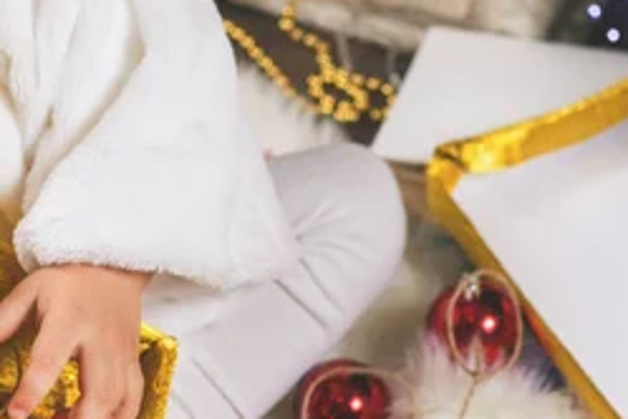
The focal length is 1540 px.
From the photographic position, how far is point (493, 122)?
134cm

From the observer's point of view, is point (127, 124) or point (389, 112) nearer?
point (127, 124)

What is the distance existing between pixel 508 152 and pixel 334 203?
18 centimetres

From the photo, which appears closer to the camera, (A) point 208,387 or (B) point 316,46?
(A) point 208,387

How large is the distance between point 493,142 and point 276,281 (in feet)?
0.77

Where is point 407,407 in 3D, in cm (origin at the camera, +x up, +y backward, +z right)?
(-14, -113, 7)

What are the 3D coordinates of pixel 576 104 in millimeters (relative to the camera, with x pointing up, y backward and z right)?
(82, -1236, 206)

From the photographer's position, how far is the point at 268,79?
1439mm

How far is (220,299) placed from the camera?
1035 millimetres

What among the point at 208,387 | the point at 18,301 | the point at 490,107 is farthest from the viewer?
the point at 490,107

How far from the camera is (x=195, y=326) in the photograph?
3.42 ft

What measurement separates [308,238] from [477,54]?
347 mm

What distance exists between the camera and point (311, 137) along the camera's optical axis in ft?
4.50

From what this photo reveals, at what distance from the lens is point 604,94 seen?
4.09 ft

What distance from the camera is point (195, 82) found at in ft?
3.02

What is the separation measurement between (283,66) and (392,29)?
4.3 inches

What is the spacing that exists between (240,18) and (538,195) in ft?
1.43

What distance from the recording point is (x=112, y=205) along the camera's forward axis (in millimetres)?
873

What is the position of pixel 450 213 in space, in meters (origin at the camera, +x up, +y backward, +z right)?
(0.00, -1.21, 0.11)

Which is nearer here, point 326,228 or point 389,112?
point 326,228

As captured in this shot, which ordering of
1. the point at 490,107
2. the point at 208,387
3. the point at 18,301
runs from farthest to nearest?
1. the point at 490,107
2. the point at 208,387
3. the point at 18,301

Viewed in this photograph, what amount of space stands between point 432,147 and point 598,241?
0.59ft

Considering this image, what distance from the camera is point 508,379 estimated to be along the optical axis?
1150 mm
